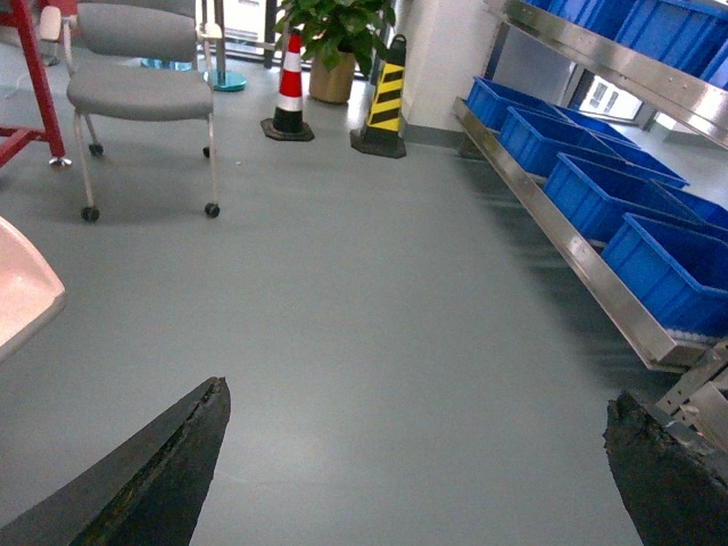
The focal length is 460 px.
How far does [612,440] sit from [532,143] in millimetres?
2066

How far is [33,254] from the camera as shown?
0.208 m

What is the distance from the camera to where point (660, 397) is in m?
1.599

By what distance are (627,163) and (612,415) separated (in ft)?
7.628

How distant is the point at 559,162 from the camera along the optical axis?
1800mm

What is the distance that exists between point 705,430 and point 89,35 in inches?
94.59

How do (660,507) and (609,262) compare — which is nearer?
(660,507)

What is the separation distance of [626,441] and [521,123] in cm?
220.1

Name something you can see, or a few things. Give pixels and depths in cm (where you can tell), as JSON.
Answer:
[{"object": "red-and-white cone", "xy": [290, 87], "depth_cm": 252.2}, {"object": "grey wheeled chair", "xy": [143, 79]}, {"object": "yellow-black striped post", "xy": [387, 96], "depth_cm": 262.5}]

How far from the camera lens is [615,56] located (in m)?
1.476

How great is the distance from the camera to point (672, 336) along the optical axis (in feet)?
4.102

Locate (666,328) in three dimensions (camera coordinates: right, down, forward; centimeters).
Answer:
(83.9, 12.9, 128.3)

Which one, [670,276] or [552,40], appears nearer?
[670,276]

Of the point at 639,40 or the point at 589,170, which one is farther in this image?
the point at 589,170

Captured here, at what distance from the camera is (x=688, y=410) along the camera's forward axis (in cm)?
118.2

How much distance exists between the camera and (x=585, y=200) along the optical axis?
1.630 metres

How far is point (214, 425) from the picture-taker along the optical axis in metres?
0.093

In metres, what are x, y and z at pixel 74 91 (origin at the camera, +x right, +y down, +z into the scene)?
(-1.000, -0.648, 1.535)
